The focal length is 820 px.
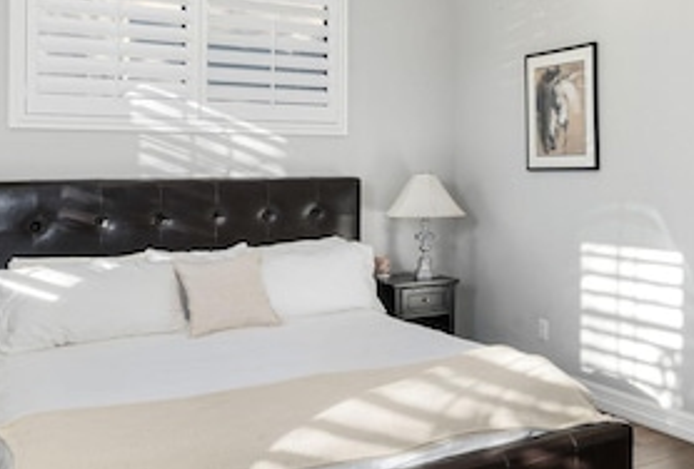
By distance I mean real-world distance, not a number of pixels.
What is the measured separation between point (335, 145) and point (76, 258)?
1632 millimetres

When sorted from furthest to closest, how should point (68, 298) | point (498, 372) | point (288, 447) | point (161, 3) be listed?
point (161, 3), point (68, 298), point (498, 372), point (288, 447)

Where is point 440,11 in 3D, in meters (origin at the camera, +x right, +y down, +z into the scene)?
(0.63, -1.49, 5.31)

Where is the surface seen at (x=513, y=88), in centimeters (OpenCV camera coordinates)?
(101, -89, 487)

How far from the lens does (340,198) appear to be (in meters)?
4.91

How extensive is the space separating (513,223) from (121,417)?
287 centimetres

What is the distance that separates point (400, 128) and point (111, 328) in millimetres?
2261

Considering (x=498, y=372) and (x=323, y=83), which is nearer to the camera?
(x=498, y=372)

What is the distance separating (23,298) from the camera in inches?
148

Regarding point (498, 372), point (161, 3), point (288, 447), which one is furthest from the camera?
point (161, 3)

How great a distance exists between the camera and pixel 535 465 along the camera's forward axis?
9.21 feet

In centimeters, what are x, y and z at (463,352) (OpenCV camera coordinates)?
(48, 47, 337)

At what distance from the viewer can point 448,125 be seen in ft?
17.7

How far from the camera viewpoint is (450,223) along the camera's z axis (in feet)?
17.8

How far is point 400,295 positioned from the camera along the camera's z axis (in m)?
4.78

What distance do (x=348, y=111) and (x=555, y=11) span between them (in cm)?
139

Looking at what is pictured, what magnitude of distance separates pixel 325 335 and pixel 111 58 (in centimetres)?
188

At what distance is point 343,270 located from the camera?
4.31 meters

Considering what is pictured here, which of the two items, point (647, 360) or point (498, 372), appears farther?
point (647, 360)

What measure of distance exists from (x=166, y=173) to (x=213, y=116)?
41 cm

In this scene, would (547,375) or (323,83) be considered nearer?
(547,375)

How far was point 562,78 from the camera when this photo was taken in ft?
14.5

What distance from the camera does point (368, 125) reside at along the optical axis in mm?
5115
